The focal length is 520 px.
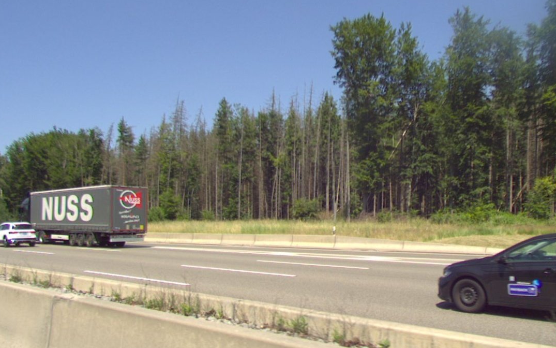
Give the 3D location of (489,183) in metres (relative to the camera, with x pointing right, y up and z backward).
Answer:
(27.02, -1.09, -64.05)

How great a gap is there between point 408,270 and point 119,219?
2093cm

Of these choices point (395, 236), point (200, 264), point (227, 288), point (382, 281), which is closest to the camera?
point (227, 288)

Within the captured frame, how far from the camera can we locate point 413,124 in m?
70.9

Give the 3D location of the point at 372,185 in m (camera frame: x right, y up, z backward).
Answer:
(11.72, -1.32, -63.04)

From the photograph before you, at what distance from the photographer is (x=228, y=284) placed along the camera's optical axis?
13.6m

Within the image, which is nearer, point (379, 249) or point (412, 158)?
point (379, 249)

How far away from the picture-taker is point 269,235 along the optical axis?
4222cm

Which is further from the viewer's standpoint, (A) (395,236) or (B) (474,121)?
(B) (474,121)

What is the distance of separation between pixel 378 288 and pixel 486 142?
5066 cm

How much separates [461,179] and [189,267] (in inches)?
1696

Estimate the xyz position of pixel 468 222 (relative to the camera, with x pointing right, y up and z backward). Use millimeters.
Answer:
(16892, -4148, -44463)

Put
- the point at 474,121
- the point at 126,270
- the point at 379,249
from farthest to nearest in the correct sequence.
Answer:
the point at 474,121, the point at 379,249, the point at 126,270

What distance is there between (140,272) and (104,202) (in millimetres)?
17933

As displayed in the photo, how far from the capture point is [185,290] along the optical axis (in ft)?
40.6

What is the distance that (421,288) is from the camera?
12.3 meters

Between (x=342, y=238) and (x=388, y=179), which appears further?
(x=388, y=179)

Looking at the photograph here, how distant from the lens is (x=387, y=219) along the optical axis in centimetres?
5312

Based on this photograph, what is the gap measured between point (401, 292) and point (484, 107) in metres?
48.0

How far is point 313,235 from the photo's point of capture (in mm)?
39613

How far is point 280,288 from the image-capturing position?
41.6 feet

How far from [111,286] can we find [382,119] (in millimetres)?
56528

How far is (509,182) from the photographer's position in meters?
69.4
